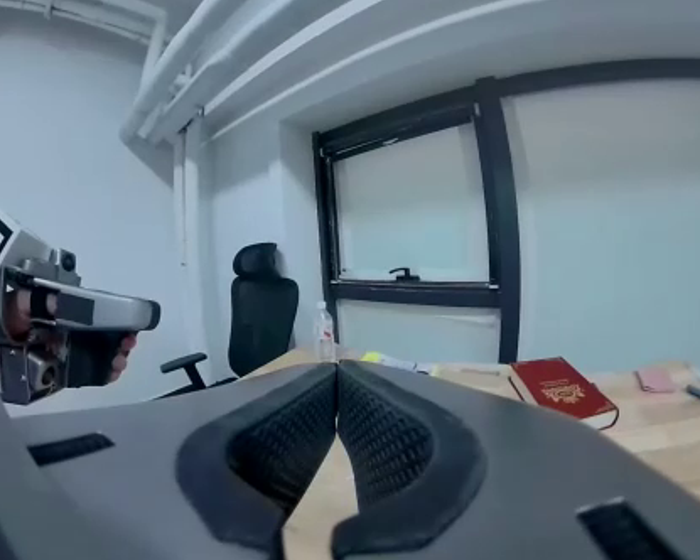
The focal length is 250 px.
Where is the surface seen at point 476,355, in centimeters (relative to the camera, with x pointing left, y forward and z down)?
(-59.0, 113.8, 36.6)

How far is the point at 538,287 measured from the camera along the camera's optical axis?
3.104ft

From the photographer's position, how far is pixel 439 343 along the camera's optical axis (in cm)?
123.3

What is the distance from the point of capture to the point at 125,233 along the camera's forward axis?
4.107 ft

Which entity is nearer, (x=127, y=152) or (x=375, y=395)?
(x=375, y=395)

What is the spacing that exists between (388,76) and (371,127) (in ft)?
1.11

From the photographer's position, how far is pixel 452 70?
28.97 inches

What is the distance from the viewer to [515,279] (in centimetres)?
91.7

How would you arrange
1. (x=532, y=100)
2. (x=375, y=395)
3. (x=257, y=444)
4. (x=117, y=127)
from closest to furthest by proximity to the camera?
(x=257, y=444), (x=375, y=395), (x=532, y=100), (x=117, y=127)

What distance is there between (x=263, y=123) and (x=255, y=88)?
0.20 m

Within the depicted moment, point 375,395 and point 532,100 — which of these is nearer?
point 375,395

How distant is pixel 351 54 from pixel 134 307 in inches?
48.11

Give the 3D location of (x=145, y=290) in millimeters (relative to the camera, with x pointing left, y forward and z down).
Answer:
(1292, 1364, 116)

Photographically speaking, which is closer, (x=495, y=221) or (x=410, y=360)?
(x=495, y=221)

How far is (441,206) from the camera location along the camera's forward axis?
1098 mm

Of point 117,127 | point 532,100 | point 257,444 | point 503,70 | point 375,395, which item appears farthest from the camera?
point 117,127

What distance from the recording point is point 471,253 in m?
1.07

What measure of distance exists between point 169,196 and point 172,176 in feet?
0.51

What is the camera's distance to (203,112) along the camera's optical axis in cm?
124.7

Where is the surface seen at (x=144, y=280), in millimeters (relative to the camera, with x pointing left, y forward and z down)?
(1306, 1357, 52)

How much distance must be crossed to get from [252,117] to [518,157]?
1394 millimetres

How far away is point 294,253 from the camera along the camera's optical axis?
1.25 m

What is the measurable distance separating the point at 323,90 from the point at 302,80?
179 millimetres
